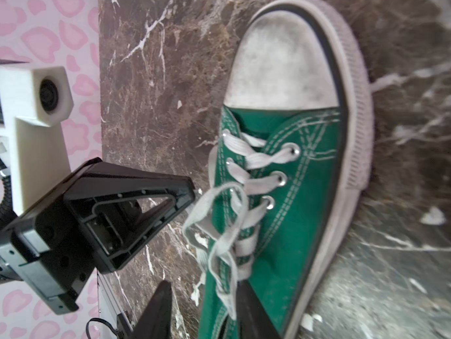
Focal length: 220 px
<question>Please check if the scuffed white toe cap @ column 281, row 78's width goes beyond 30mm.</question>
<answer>Yep</answer>
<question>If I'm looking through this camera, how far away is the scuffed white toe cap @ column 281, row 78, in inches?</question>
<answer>Roughly 4.5in</answer>
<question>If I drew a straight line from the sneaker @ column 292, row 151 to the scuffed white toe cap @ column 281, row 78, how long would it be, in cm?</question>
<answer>Roughly 3.6cm</answer>
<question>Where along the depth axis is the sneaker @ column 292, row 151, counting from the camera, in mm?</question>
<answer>Roughly 118mm</answer>
